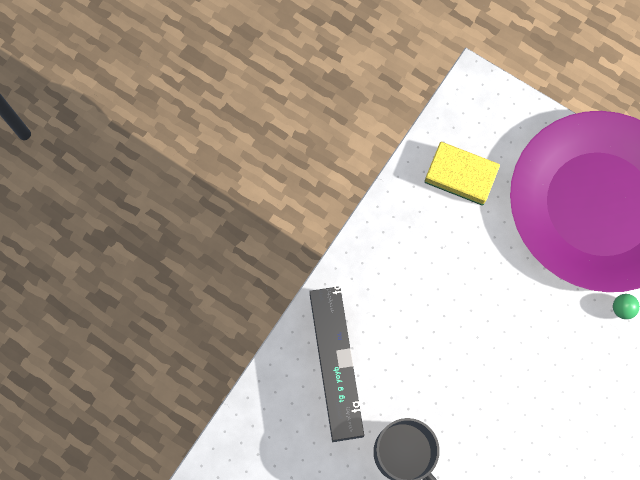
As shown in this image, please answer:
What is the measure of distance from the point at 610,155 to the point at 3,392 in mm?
1282

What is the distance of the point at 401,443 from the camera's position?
1301 mm

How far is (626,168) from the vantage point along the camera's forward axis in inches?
55.00

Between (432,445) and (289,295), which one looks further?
(289,295)

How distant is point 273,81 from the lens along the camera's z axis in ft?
7.059

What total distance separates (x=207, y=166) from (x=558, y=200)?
928 millimetres

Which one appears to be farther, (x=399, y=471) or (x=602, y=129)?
(x=602, y=129)

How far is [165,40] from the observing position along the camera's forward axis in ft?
7.140

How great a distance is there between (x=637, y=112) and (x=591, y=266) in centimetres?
89.7

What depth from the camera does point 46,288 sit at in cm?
203.5

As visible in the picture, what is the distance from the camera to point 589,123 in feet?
4.589

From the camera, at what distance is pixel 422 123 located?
4.654 feet

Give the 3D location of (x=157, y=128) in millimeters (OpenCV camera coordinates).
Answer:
(-353, -242, 2124)

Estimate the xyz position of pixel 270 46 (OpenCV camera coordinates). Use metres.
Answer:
(-0.110, -0.430, 2.173)

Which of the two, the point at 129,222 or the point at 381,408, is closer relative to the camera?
the point at 381,408

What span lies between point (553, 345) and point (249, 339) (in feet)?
2.685

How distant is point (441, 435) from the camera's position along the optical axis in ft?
4.289
